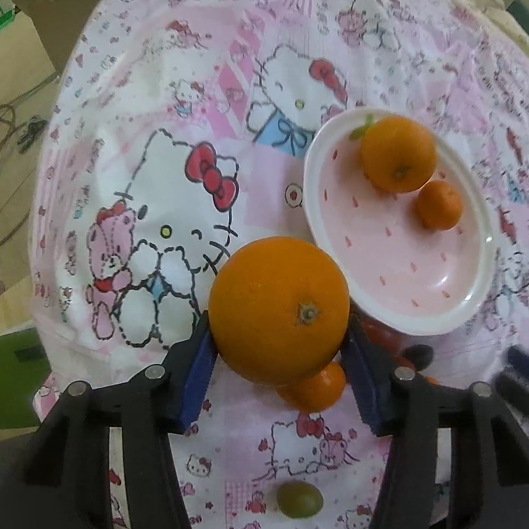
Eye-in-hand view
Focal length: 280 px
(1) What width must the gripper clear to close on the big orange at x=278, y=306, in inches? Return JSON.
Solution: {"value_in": 2.1}
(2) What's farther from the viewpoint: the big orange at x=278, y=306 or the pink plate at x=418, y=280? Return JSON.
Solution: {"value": "pink plate"}
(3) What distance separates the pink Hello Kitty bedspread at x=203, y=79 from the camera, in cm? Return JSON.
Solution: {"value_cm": 18.2}
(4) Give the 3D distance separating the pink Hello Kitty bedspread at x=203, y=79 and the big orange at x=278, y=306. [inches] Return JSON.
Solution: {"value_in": 7.3}
